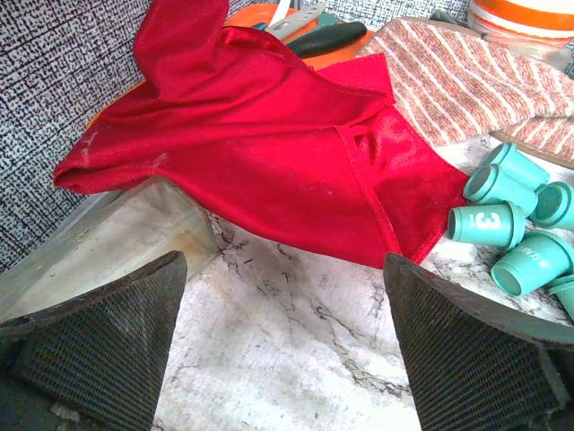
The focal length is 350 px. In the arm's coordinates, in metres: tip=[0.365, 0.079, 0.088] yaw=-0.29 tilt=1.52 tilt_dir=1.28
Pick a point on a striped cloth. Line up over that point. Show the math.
Striped cloth: at (461, 87)
Where the gripper would land: (271, 328)
Error right in the image ≈ 0.159 m
Error up in the image ≈ 0.196 m
Image right, in the arm's axes = (cos(yaw), sin(yaw)) = (cos(-0.29), sin(-0.29)) = (0.958, -0.286)
Image up, in the arm's axes = (-sin(yaw), cos(yaw)) = (0.286, 0.958)
Move = error right · image right + error up · image up = 0.159 · (0.958, -0.286) + 0.196 · (0.286, 0.958) = (0.208, 0.142) m
Goal = tip + move = (0.365, 0.079) + (0.208, 0.142) = (0.573, 0.221) m
Distance to move = √(0.208² + 0.142²) = 0.252 m
Lined up to begin with (within 0.02 m)? 0.252 ≥ 0.02, so no
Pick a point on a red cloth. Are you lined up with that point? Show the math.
Red cloth: at (301, 154)
Where the gripper would land: (271, 328)
Error right in the image ≈ 0.017 m
Error up in the image ≈ 0.097 m
Image right, in the arm's axes = (cos(yaw), sin(yaw)) = (cos(-0.29), sin(-0.29)) = (0.958, -0.286)
Image up, in the arm's axes = (-sin(yaw), cos(yaw)) = (0.286, 0.958)
Move = error right · image right + error up · image up = 0.017 · (0.958, -0.286) + 0.097 · (0.286, 0.958) = (0.044, 0.088) m
Goal = tip + move = (0.365, 0.079) + (0.044, 0.088) = (0.409, 0.167) m
Distance to move = √(0.044² + 0.088²) = 0.098 m
Lined up (within 0.02 m)? 0.098 ≥ 0.02, so no
